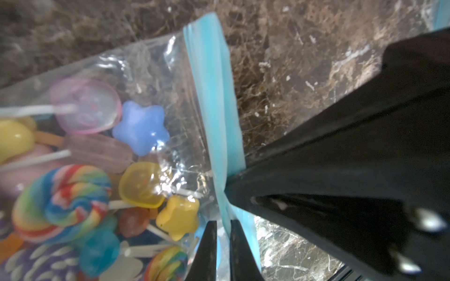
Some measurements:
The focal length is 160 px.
Does pointing the jaws straight at the ziploc bag near column 103, row 215 require an upward or a downward shift in the gripper camera image?
Answer:
Up.
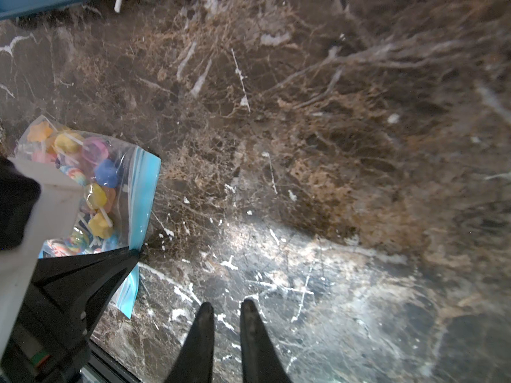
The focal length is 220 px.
Does pointing the jaws straight at the blue tray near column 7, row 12 require an upward or a downward shift in the gripper camera image?
Answer:
Up.
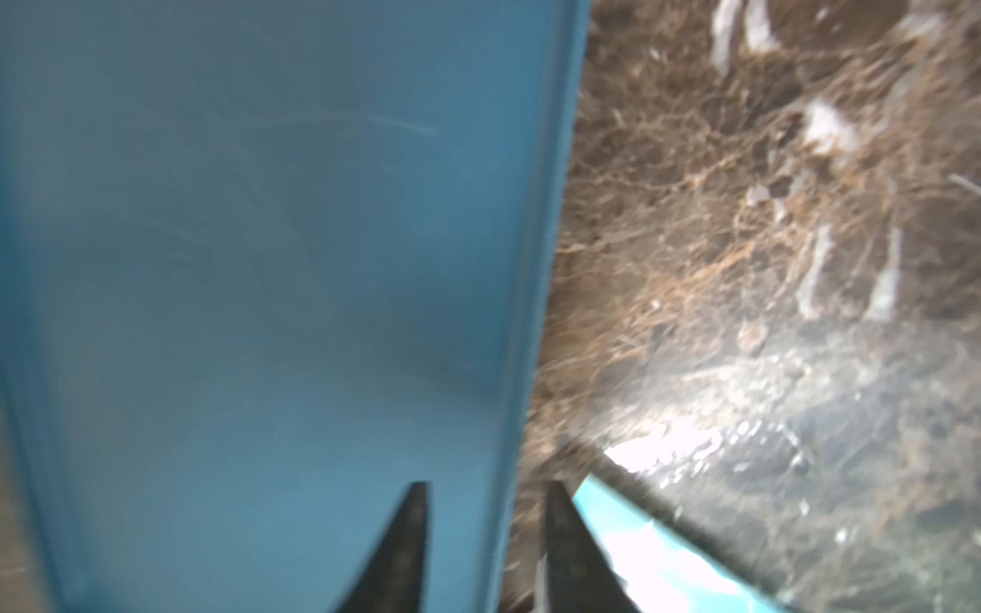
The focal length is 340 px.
Does pointing the jaws straight at the blue tray near column 281, row 180 require an upward or a downward shift in the gripper camera image?
Answer:
Up.
